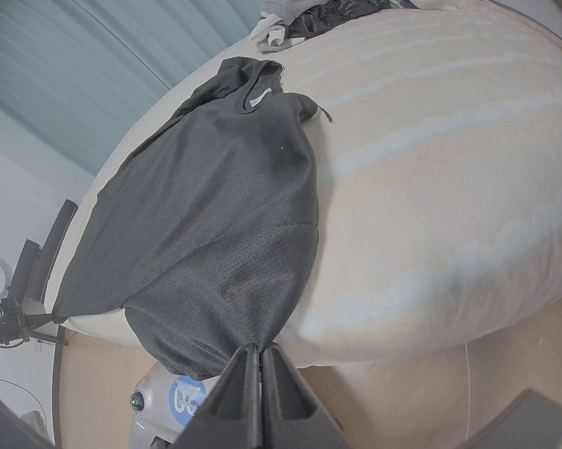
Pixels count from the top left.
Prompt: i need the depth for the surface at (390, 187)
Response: 98 mm

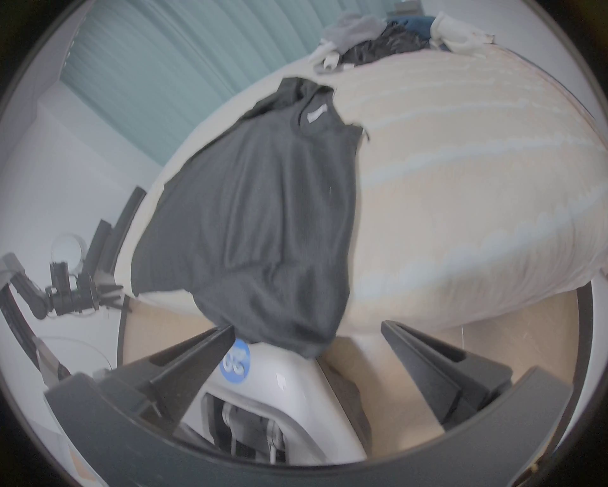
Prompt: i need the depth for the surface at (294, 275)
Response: 109 mm

